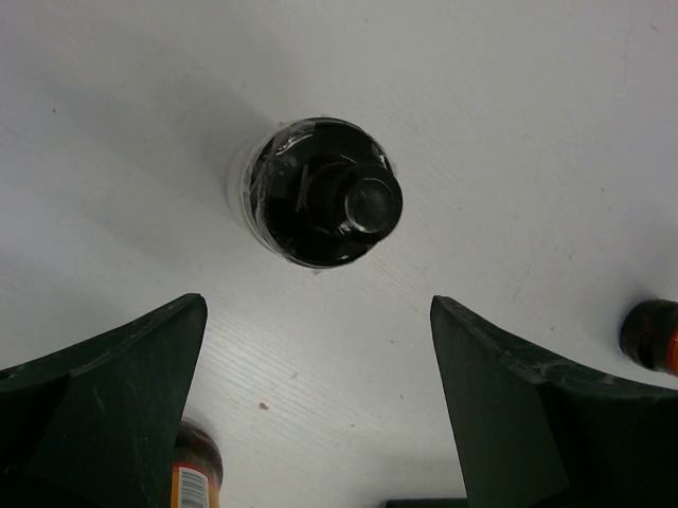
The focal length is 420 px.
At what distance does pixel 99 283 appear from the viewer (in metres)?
0.237

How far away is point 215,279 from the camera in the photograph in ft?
0.845

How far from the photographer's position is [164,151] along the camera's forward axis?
0.235m

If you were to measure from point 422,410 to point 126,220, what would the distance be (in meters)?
0.252

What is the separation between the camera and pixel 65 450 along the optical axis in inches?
2.93

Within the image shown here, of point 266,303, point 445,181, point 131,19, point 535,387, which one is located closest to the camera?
point 535,387

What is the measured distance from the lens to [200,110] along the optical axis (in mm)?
237

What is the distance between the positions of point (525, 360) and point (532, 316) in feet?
0.943

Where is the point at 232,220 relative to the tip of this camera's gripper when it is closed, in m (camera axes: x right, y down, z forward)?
(-0.055, -0.040, 0.105)

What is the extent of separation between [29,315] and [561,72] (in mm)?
389

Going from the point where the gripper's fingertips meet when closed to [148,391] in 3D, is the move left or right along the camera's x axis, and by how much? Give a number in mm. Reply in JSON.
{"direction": "left", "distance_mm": 42}

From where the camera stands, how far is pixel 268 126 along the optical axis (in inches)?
9.84

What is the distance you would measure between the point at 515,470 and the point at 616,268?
35.6 cm

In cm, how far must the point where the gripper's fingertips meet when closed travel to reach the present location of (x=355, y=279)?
13.9

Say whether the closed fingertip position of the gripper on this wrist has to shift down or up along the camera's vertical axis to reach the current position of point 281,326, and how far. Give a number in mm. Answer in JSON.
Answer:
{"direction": "down", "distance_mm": 29}

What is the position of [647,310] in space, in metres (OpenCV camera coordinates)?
(0.281, 0.047, 0.365)

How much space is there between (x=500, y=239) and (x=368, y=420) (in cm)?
17.1

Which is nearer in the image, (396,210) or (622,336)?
(396,210)

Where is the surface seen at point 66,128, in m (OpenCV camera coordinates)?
(-0.141, -0.069, 0.218)

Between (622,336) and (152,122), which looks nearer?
(152,122)

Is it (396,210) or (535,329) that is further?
(535,329)

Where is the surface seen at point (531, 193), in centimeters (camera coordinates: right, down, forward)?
(15.4, -5.0, 31.9)

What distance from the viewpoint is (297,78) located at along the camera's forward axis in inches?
9.83

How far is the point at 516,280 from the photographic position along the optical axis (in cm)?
33.1

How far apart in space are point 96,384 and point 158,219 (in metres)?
0.172

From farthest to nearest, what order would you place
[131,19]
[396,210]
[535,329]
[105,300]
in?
[535,329]
[105,300]
[131,19]
[396,210]

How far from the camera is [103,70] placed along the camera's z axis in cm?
21.8
